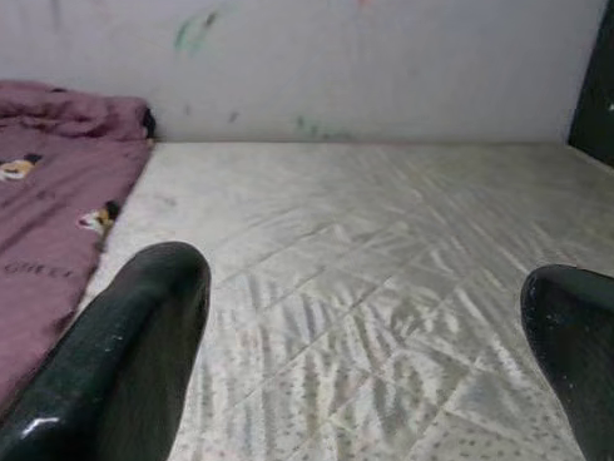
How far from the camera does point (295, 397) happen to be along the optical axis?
59.0cm

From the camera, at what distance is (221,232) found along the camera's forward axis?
3.081ft

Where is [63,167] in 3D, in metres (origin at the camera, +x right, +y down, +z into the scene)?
(-0.503, -0.130, 1.090)

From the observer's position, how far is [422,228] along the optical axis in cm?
99.4

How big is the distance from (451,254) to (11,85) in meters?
1.08

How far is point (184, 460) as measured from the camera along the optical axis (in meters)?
0.51

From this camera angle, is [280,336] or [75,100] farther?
[75,100]

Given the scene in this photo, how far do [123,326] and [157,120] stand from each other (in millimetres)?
1378

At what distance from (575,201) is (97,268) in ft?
3.40

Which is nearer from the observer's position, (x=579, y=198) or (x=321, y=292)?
(x=321, y=292)

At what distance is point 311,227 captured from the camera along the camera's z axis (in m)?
0.97

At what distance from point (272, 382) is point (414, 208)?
588 mm

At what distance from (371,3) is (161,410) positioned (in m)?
1.39

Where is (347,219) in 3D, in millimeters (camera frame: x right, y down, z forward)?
(81, -21, 1011)

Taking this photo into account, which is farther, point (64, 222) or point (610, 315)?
point (64, 222)

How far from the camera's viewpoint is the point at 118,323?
0.231 feet

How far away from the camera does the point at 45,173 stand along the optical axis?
3.467 feet

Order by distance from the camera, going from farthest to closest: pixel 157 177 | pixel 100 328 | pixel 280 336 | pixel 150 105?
pixel 150 105 > pixel 157 177 > pixel 280 336 > pixel 100 328

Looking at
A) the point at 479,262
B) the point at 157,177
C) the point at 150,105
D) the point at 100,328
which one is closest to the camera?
the point at 100,328

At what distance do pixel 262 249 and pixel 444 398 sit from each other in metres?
0.42

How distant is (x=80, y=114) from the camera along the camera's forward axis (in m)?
1.24

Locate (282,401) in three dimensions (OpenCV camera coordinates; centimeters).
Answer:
(-2.8, 19.8, 58.4)

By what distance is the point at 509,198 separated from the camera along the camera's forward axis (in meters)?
1.16
